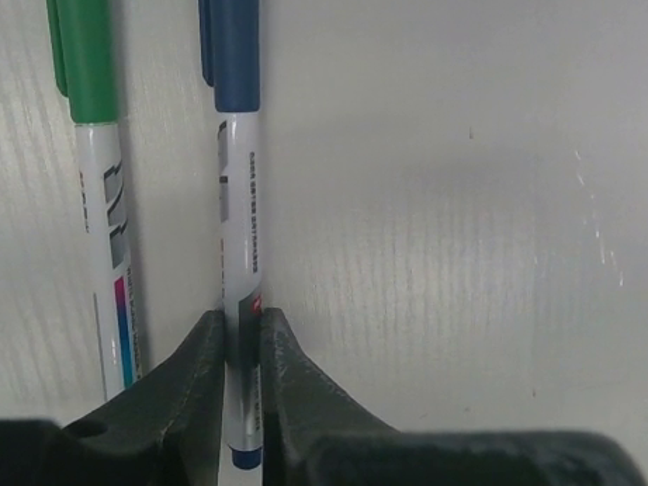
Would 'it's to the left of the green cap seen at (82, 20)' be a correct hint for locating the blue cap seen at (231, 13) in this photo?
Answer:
no
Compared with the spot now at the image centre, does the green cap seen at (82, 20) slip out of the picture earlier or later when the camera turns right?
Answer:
earlier
